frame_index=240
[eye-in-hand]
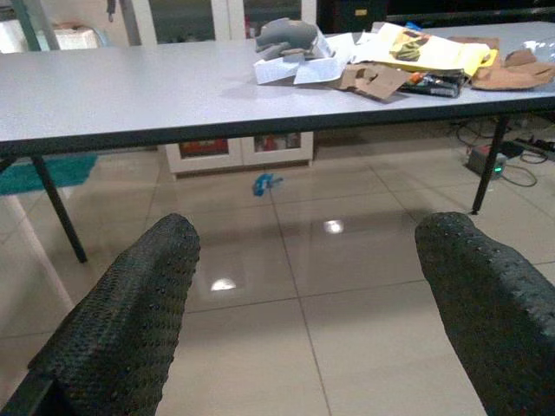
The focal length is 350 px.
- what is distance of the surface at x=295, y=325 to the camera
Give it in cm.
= 101.1
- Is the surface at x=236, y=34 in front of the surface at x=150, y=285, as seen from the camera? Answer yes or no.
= no
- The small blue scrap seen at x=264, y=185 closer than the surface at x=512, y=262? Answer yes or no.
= no
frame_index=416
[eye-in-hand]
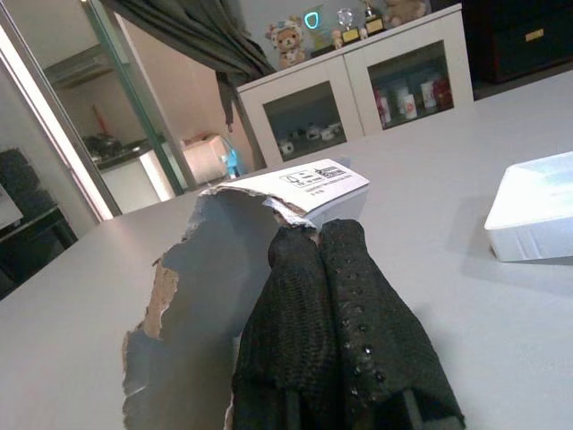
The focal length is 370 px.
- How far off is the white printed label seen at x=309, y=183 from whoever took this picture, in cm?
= 12.7
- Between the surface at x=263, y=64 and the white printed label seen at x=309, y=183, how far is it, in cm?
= 144.4
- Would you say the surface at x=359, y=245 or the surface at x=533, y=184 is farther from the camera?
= surface at x=533, y=184
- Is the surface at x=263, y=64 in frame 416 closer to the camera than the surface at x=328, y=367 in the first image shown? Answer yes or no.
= no
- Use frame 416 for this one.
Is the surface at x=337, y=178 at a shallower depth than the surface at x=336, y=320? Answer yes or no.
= no
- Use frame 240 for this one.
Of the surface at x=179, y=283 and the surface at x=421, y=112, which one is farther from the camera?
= surface at x=421, y=112
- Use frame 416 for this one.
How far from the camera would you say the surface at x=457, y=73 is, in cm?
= 110.4
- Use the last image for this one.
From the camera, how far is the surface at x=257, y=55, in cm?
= 143.0
